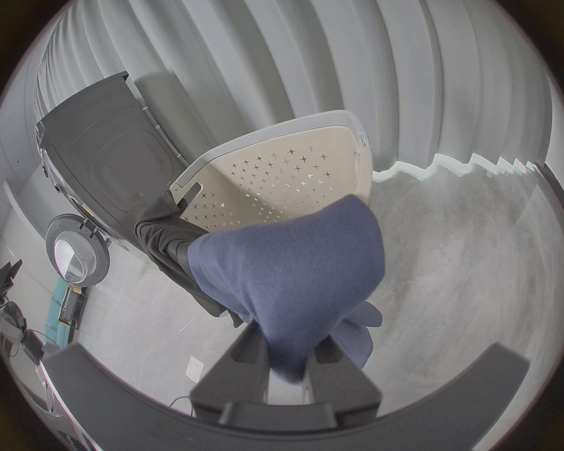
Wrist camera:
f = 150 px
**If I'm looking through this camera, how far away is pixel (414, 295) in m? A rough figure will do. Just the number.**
0.28

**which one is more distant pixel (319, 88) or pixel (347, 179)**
pixel (319, 88)

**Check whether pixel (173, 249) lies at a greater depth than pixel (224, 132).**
no

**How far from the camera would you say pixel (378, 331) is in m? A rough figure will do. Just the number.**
0.27

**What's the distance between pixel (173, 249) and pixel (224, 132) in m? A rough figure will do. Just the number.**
0.58

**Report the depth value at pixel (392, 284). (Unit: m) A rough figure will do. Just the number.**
0.32

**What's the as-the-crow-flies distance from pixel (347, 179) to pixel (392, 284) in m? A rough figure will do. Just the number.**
0.30

